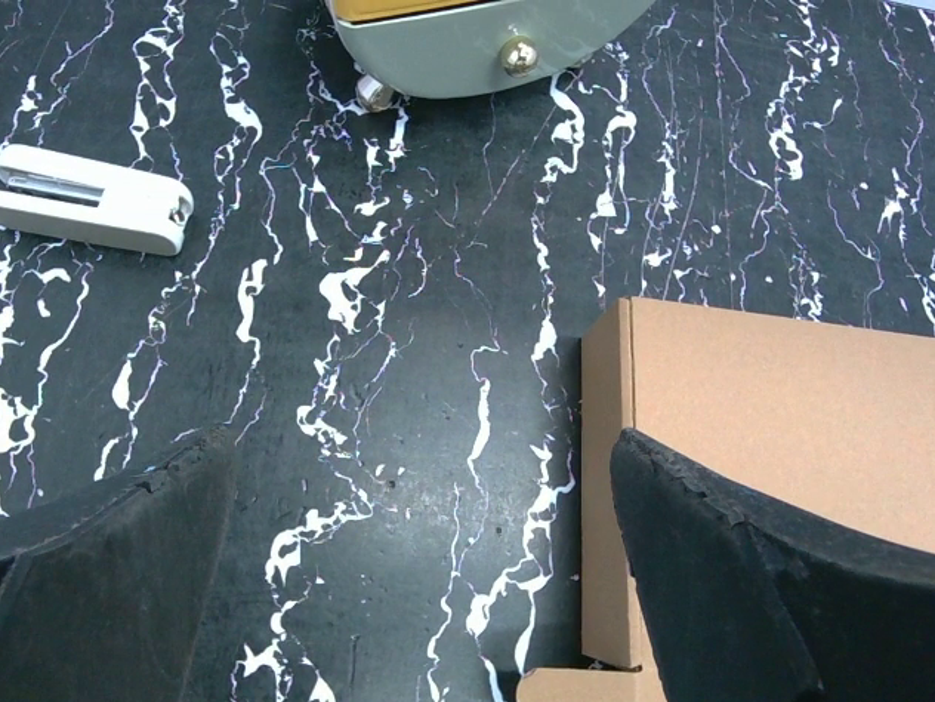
Tell me the along-axis distance from the gripper's tips to the box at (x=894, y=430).
105 millimetres ahead.

You're trying to reach the box. Move left or right?
I'd say right.

